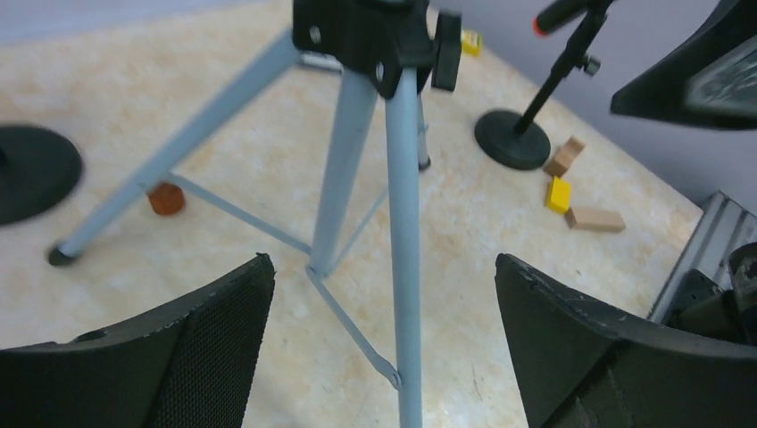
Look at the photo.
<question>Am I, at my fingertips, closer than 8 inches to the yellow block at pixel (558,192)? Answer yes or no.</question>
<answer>no</answer>
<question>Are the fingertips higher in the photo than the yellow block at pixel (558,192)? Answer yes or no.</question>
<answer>no</answer>
